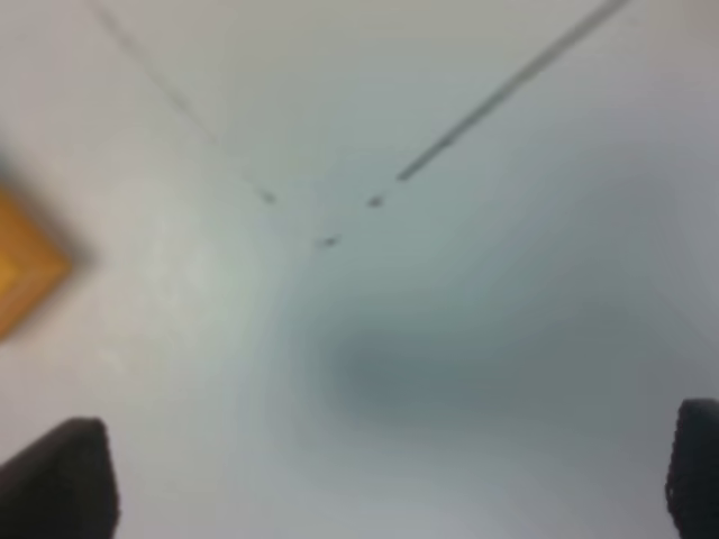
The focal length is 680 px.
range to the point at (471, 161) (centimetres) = 23.1
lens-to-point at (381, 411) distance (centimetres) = 23.6
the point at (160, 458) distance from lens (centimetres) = 23.5
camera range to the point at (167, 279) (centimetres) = 23.0
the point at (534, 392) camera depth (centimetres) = 23.8
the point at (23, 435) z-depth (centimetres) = 23.3
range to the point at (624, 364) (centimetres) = 23.8
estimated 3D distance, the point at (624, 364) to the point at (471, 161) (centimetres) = 8.8
